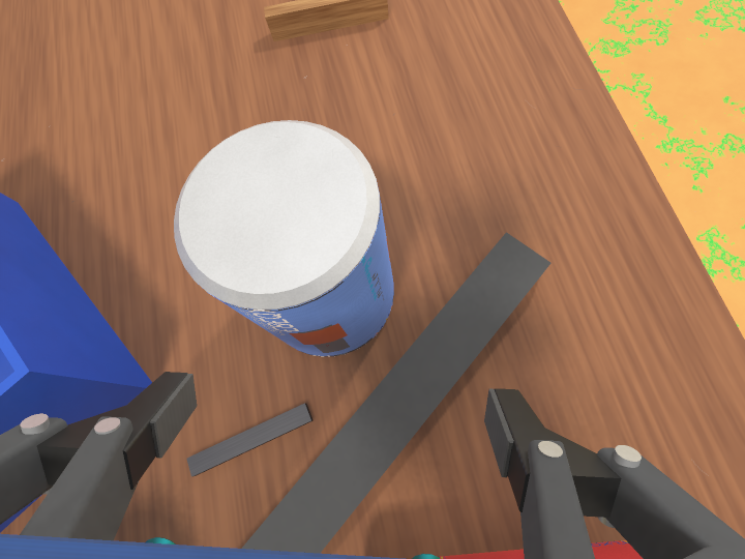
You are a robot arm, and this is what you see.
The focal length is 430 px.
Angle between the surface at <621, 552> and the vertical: 13°
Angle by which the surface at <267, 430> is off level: 0°
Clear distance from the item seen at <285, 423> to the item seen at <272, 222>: 2.5 centimetres
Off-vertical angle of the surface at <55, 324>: 0°
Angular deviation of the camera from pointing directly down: 19°
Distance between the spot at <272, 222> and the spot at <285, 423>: 12.6 centimetres
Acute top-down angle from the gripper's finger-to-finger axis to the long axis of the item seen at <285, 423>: 27°
